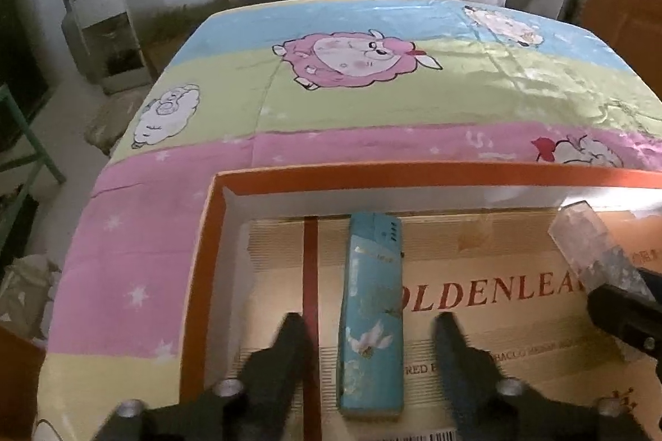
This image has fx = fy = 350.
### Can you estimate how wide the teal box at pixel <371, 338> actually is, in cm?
I'd put it at 2.1 cm.

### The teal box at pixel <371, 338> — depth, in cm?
Roughly 11.2 cm from the viewpoint.

